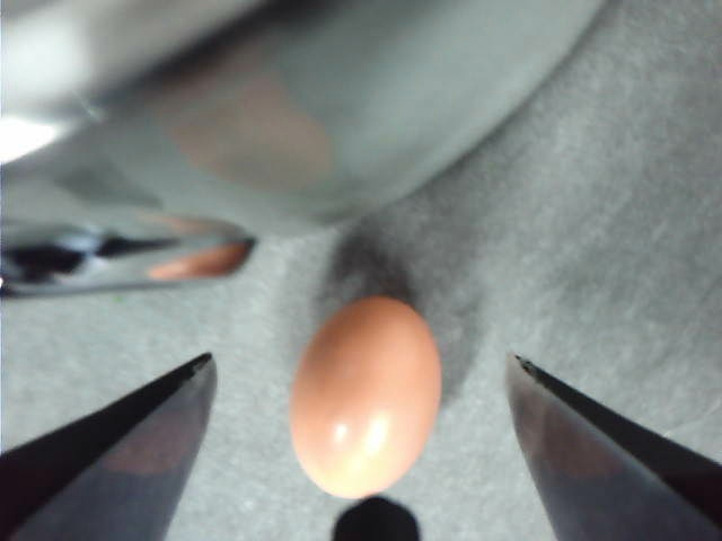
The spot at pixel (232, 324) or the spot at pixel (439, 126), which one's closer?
The spot at pixel (439, 126).
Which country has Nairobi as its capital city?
Kenya
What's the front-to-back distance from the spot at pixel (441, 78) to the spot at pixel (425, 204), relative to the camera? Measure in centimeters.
8 cm.
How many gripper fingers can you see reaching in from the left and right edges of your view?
There are two gripper fingers in view.
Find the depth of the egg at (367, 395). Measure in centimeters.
13 cm.
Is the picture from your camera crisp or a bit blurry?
A bit blurry
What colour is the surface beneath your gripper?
Grey
